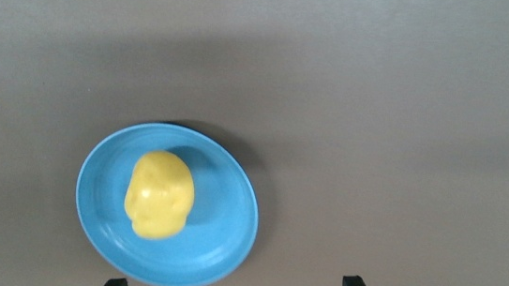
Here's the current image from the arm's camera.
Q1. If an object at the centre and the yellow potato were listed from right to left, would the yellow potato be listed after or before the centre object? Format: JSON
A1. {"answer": "after"}

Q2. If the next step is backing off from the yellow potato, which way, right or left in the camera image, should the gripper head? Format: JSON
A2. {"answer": "right"}

